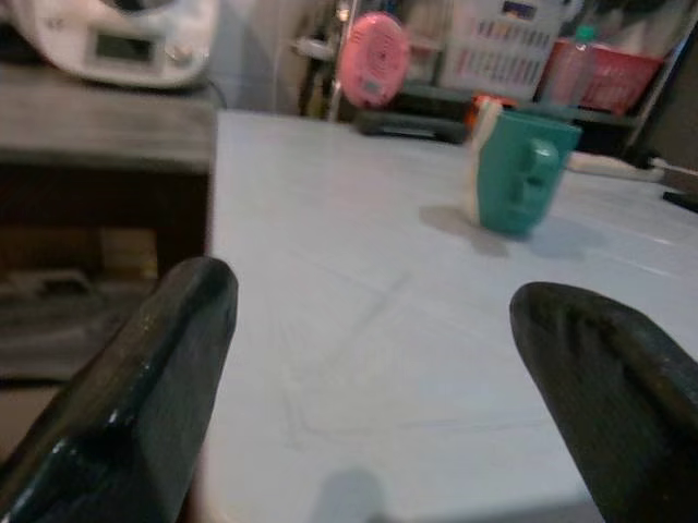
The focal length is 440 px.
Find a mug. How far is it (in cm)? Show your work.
Pixel: (519, 149)
Edge pixels: (473, 158), (558, 186)
Apparent span = √((558 - 473)² + (186 - 158)²) = 89 px
Real span ≈ 6.9 cm
Depth = focal length · real span / apparent span = 440 · 6.9 / 89 = 34.1 cm
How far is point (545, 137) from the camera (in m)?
0.318
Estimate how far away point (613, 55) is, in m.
0.879
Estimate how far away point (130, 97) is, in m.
0.704
